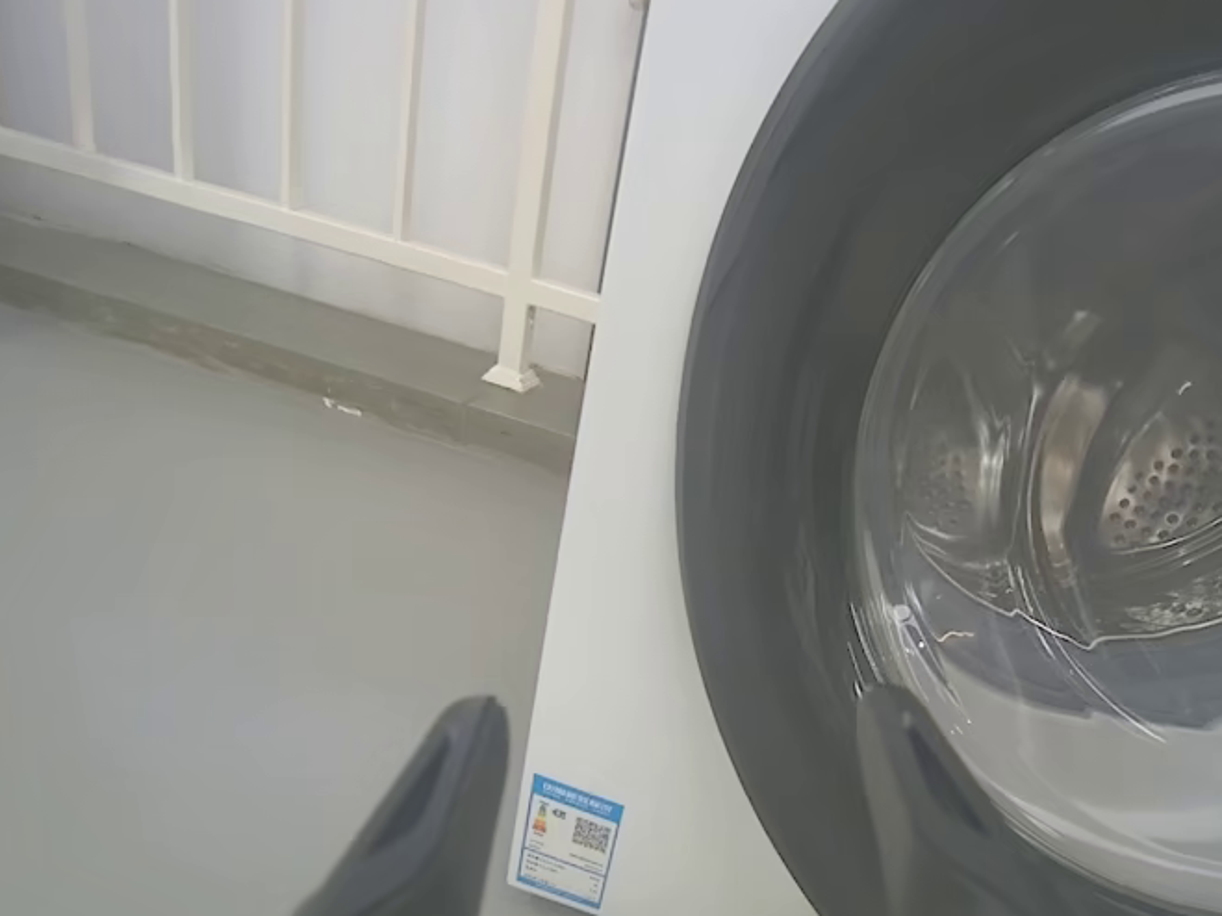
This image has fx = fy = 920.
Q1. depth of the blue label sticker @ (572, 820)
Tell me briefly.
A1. Along the camera's viewing axis, the blue label sticker @ (572, 820) is 58.7 cm out.

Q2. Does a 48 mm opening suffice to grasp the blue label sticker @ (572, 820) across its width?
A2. No.

